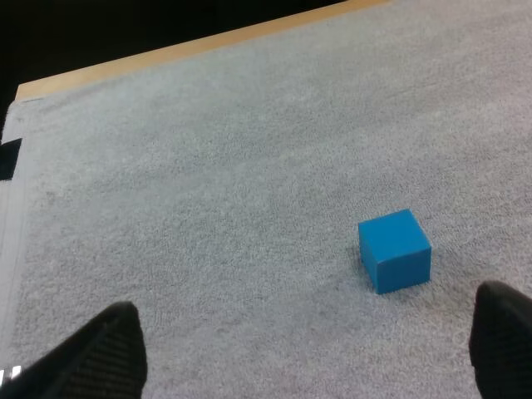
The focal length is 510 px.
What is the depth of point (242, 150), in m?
0.441
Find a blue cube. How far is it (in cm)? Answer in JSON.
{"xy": [396, 249], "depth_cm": 30.5}
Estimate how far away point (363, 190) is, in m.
0.387
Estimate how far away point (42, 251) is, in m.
0.392
